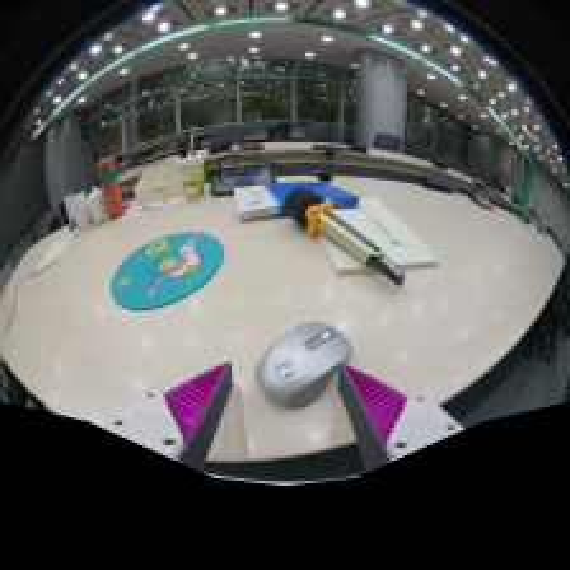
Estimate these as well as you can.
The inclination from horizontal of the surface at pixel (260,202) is 2 deg.
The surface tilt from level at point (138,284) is 1 deg.
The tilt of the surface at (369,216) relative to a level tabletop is 5 deg.
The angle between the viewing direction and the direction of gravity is 49 deg.
